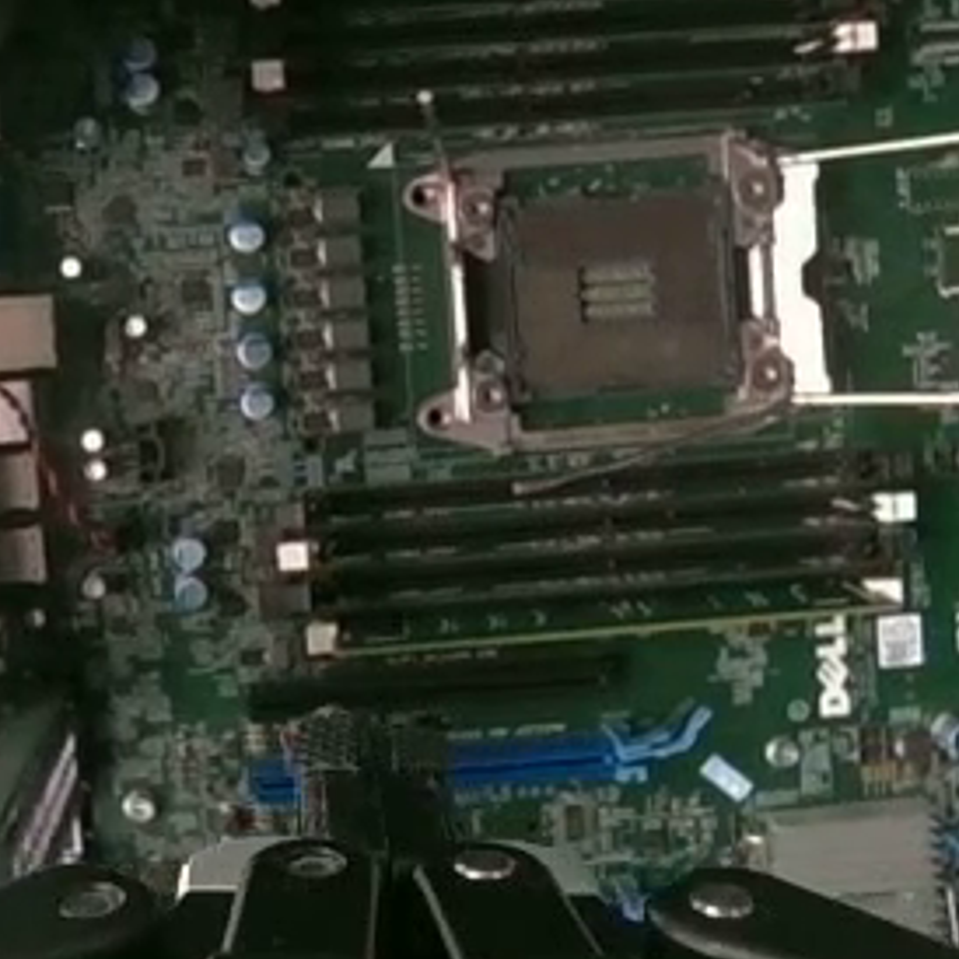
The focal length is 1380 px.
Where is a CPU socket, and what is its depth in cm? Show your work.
Pixel: (607, 264)
Opposite edges: (450, 302), (771, 284)
Size in the image = √((771 − 450)² + (302 − 284)²) = 322 px
Real size ≈ 8.0 cm
Depth = focal length × real size / size in the image = 1380 × 8.0 / 322 = 34.3 cm
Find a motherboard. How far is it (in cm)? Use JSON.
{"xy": [586, 365], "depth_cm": 34.6}
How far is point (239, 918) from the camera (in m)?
0.098
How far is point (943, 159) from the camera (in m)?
0.349
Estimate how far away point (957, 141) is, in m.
0.345
